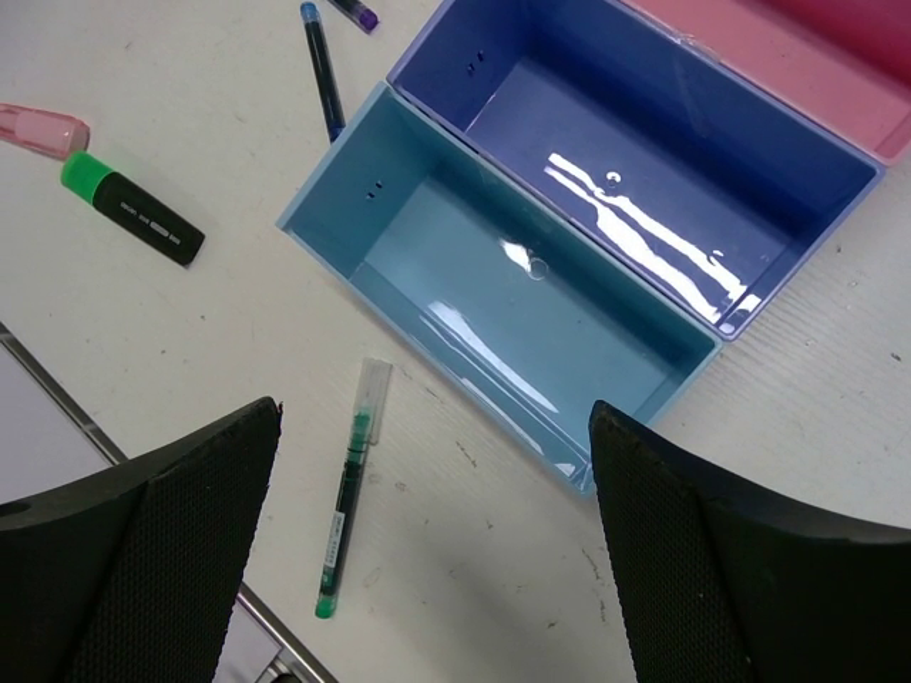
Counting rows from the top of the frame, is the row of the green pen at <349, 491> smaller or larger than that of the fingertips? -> Larger
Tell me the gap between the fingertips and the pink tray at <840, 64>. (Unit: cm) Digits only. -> 24.4
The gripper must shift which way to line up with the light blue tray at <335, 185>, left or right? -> left
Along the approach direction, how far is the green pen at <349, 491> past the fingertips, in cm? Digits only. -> 4.6
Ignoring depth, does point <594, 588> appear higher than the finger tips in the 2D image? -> No
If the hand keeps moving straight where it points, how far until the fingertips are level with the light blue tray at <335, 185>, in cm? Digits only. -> 12.5
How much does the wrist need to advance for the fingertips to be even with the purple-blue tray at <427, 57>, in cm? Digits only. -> 15.5
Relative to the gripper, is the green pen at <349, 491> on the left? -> Yes
